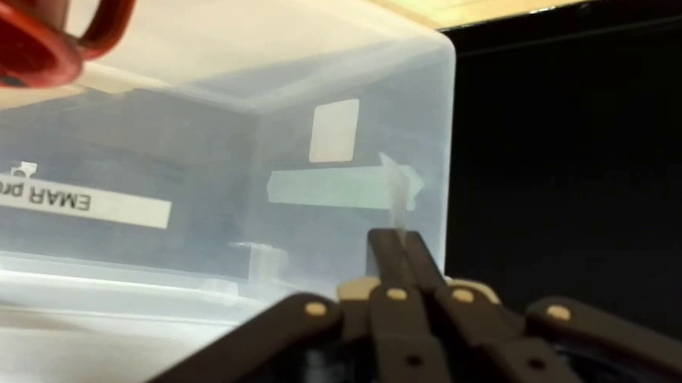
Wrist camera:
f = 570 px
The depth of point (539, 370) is 10 centimetres.
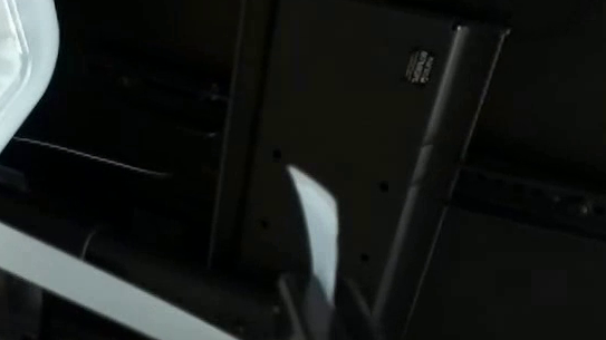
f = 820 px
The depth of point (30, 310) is 92 centimetres.
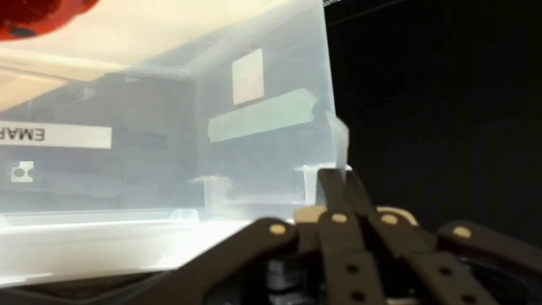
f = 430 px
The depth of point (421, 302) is 10 centimetres.
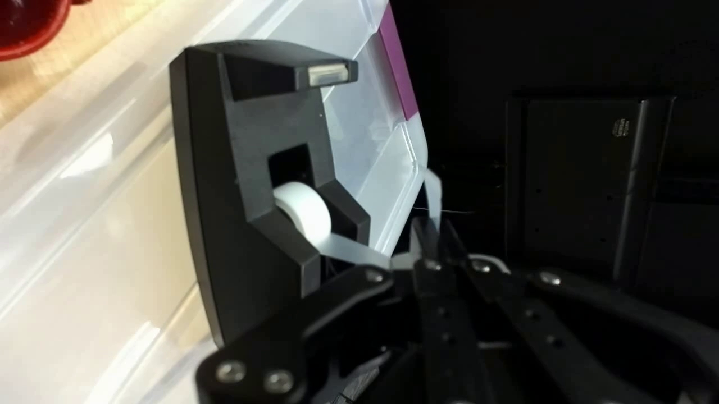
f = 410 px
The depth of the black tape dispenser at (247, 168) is 17 centimetres.
